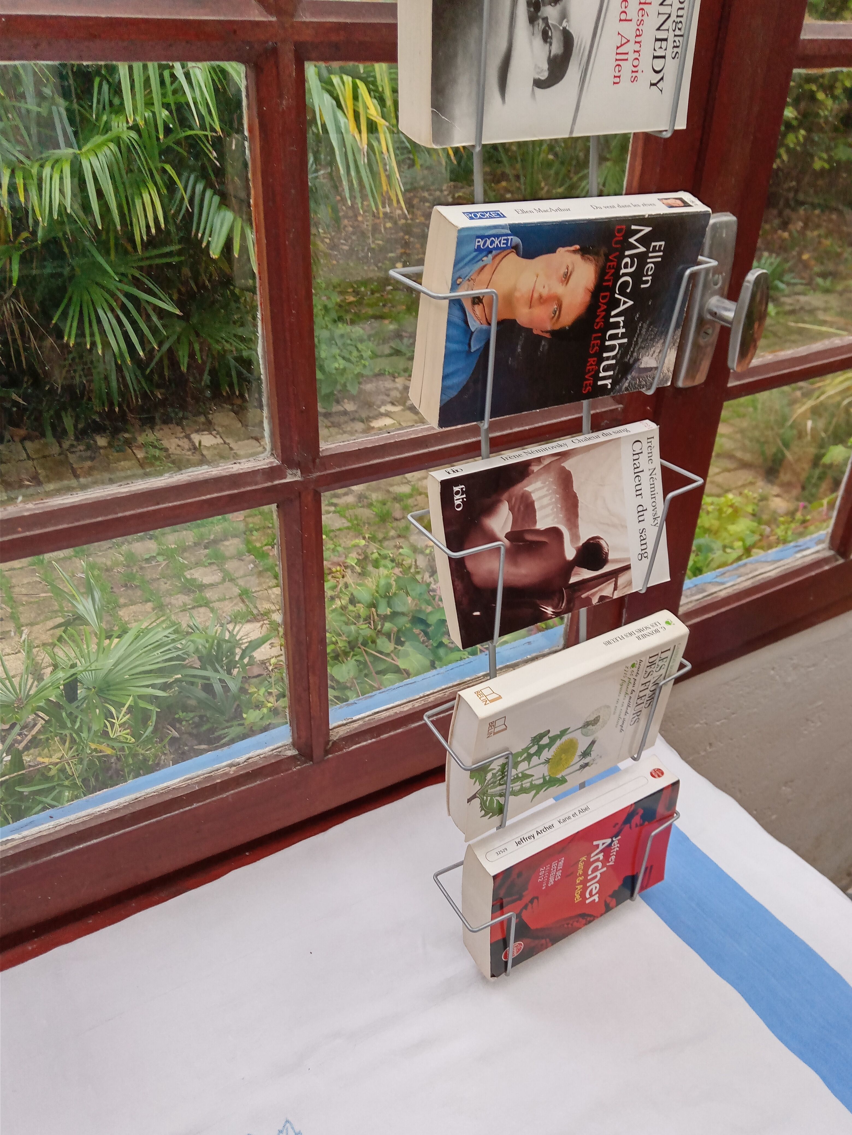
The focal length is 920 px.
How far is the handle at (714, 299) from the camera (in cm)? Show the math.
Endpoints: (729, 213), (688, 386)
Actual span ~ 14.4 cm
Span in pixels = sqrt((729 - 688)**2 + (386 - 213)**2) = 178 px
Depth = focal length * actual span / span in pixels = 920 * 14.4 / 178 = 74.4 cm
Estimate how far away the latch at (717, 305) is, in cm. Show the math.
Endpoints: (729, 213), (692, 386)
Actual span ~ 14.3 cm
Span in pixels = sqrt((729 - 692)**2 + (386 - 213)**2) = 177 px
Depth = focal length * actual span / span in pixels = 920 * 14.3 / 177 = 74.3 cm
